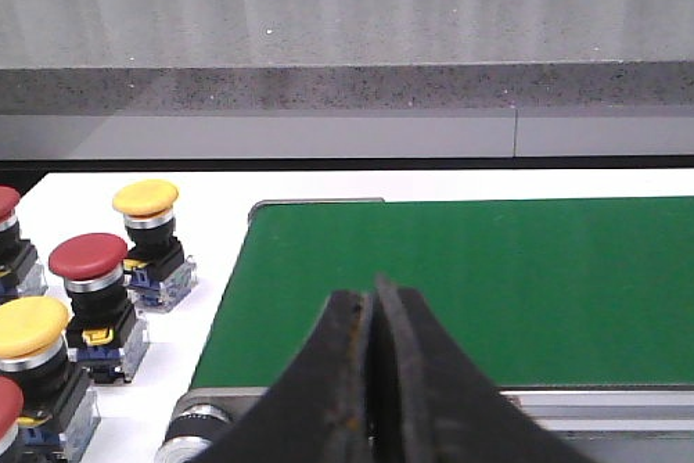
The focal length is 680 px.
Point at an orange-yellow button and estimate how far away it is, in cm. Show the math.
Location: (151, 196)
Opposite edges: (114, 198), (176, 198)
Span in the image = 176 - 114 = 62 px
True span ≈ 3.6 cm
Depth = focal length * true span / span in the image = 680 * 3.6 / 62 = 39.5 cm
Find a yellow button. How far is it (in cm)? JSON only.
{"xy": [25, 326], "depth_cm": 29.9}
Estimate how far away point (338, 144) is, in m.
0.598
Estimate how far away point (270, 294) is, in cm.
32.3
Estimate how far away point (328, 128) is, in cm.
58.9
